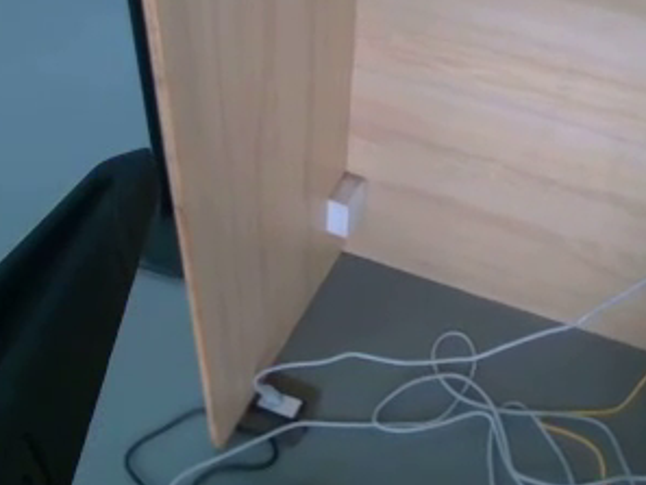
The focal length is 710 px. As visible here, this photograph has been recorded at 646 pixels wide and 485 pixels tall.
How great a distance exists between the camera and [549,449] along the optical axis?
120.6 cm

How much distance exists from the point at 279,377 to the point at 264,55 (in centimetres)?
63.7

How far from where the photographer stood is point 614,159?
3.589 feet

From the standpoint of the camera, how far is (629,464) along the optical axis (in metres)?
1.182

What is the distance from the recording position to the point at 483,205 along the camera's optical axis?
1.264 metres

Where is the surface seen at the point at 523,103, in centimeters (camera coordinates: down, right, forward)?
(-21.7, 31.5, 109.3)

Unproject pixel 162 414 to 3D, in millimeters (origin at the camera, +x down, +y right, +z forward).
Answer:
(288, -265, 1266)

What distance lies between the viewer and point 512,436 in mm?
1222

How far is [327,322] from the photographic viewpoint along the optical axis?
1.375 m

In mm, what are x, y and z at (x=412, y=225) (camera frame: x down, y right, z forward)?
(-34, 175, 1369)

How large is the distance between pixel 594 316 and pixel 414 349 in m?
0.344

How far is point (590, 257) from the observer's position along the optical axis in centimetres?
124.3

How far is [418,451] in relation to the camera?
1.216m

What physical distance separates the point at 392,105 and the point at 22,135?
1.026 metres

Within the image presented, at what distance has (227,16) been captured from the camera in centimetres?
76.8

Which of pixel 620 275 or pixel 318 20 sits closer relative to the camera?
pixel 318 20

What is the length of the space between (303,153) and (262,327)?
0.300 m

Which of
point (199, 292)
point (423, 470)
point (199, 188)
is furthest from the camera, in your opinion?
point (423, 470)

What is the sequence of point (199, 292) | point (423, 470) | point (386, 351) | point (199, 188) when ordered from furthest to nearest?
1. point (386, 351)
2. point (423, 470)
3. point (199, 292)
4. point (199, 188)

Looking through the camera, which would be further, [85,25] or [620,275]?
[85,25]

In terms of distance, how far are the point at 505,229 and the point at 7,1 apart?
5.571 ft

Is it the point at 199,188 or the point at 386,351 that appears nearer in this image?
the point at 199,188

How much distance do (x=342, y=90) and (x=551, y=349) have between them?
613 millimetres
